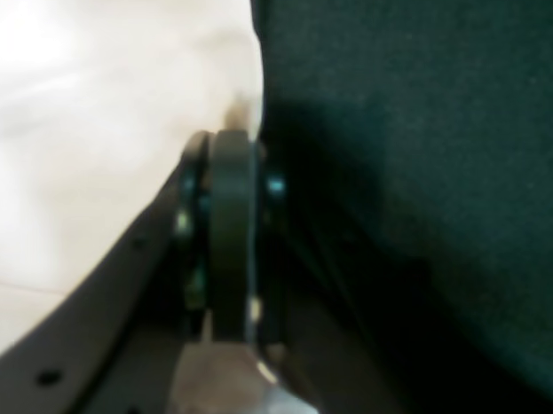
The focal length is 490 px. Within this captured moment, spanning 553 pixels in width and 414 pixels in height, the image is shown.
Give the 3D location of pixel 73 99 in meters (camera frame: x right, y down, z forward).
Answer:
(-0.049, -0.026, 0.115)

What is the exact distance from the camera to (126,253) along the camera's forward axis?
0.263 ft

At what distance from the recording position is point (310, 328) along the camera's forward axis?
0.09 meters

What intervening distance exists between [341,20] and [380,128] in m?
0.03

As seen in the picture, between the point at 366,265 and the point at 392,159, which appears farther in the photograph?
the point at 392,159

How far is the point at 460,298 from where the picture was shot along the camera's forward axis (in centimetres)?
12.2

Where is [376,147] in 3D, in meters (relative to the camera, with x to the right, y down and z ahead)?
(0.022, -0.013, 0.111)

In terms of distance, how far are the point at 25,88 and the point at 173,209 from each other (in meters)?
0.06

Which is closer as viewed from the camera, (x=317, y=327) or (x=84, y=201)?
(x=317, y=327)

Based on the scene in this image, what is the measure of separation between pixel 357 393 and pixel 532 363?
0.08 metres

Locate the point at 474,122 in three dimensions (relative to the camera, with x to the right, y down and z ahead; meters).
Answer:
(0.043, -0.018, 0.109)

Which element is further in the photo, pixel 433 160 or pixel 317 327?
pixel 433 160

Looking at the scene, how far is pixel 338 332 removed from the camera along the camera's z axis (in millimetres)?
73

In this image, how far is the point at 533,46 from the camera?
104 mm

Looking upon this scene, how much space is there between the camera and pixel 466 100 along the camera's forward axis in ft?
0.35

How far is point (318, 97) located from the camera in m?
0.11

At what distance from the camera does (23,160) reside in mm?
119

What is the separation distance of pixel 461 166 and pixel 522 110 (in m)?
0.02

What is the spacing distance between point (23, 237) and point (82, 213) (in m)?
0.02

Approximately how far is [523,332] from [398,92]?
0.07 meters

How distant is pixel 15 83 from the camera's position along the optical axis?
113 millimetres
